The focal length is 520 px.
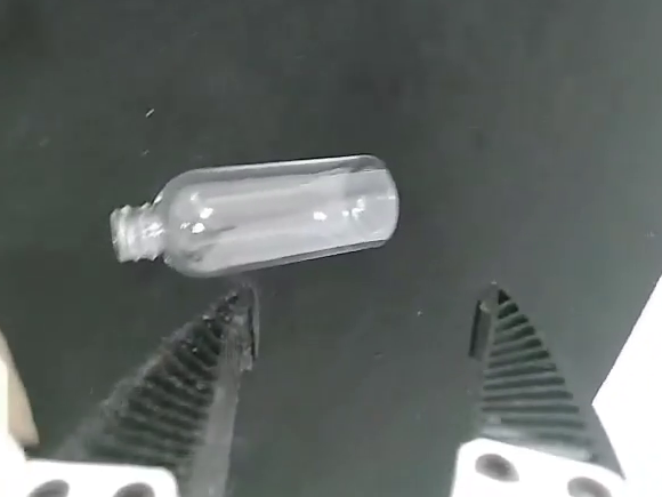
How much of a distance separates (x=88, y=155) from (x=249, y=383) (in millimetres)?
127

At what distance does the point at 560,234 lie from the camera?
13.42 inches

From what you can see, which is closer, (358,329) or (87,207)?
(87,207)

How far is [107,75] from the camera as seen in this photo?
180 millimetres

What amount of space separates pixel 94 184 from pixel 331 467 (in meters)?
0.199

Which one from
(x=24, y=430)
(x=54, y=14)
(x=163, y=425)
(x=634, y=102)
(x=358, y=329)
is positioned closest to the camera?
(x=163, y=425)

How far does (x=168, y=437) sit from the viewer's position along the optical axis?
8.8 centimetres

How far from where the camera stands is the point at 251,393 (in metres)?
0.250

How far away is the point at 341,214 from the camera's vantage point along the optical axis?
22.8 centimetres

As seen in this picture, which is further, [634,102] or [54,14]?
[634,102]

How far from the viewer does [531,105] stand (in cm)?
29.6

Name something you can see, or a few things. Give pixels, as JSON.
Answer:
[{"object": "clear bottle", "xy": [256, 214]}]

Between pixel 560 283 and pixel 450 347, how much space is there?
0.320ft

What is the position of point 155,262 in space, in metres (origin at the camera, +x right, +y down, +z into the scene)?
(-0.071, 0.006, 0.207)

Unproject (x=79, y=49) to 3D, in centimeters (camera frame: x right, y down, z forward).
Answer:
(-8.6, -6.8, 17.3)

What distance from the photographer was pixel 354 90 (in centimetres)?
23.4

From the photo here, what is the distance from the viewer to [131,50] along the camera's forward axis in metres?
0.181

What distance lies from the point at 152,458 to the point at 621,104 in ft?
1.172
